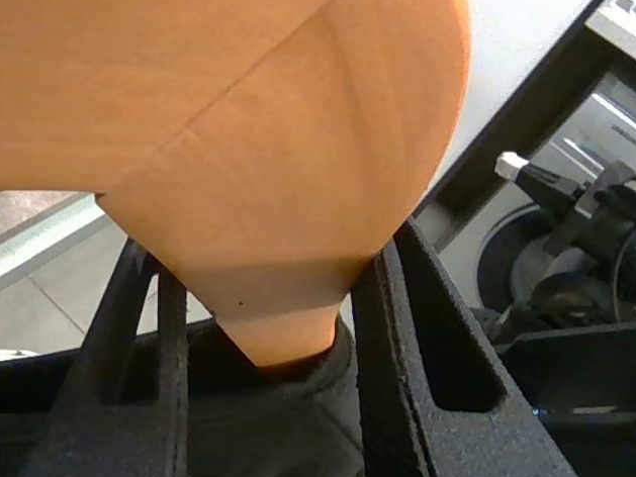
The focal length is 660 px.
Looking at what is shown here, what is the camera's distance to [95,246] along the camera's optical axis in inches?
66.38

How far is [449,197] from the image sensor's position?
5.607 feet

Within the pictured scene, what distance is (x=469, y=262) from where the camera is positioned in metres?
1.758

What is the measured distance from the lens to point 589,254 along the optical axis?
0.600 metres

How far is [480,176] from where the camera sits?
5.396ft

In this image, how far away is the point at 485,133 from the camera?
1.595 metres

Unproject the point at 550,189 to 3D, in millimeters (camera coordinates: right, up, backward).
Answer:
(201, 43, -620)

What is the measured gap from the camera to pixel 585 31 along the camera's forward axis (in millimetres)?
1525

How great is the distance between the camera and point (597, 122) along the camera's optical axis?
1484 mm
